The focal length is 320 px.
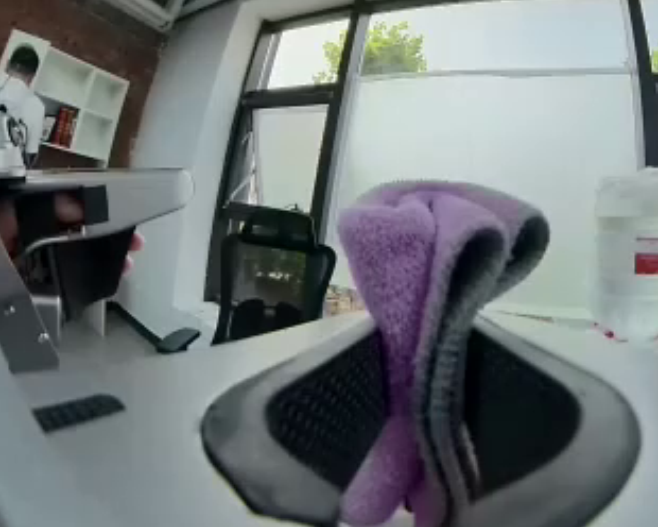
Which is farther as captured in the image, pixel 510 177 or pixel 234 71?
pixel 234 71

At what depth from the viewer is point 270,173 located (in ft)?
7.455

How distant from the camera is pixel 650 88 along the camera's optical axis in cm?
76.4

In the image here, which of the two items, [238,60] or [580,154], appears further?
[238,60]

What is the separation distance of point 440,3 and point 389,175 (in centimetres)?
109.9

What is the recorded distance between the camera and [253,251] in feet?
5.059

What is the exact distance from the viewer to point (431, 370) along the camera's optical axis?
0.098 meters

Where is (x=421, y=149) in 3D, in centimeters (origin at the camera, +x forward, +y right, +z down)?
(155.1, 47.0, -58.2)

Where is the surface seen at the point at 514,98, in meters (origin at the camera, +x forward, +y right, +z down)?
(1.218, 0.882, -0.764)

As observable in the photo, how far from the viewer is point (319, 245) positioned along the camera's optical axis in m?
1.537

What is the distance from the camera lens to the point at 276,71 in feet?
7.232

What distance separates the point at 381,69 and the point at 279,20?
114.9cm

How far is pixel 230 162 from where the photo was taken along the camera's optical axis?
2.342 meters

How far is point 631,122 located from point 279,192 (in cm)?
213.6

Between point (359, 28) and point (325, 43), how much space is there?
32.7 centimetres

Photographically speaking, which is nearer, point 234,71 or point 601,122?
point 601,122

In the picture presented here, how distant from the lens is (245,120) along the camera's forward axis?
7.519 ft
